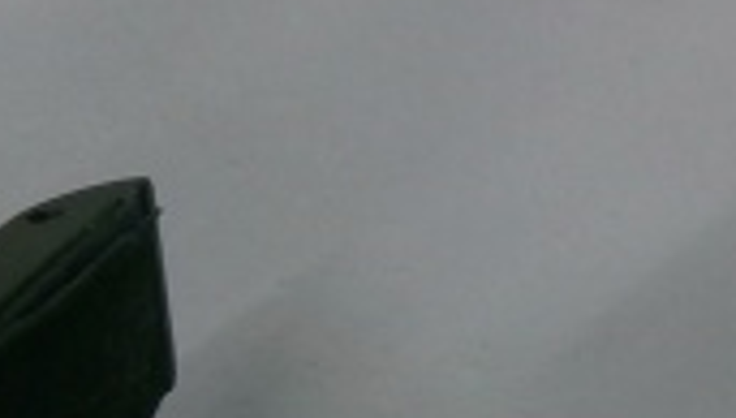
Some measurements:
depth from camera for the point at column 109, row 174
[m] Leave out the unit.
Answer:
0.131
depth from camera for the point at column 406, row 135
[m] Leave out the unit.
Answer:
0.131
depth from camera for the point at column 126, row 415
[m] Leave out the unit.
Answer:
0.086
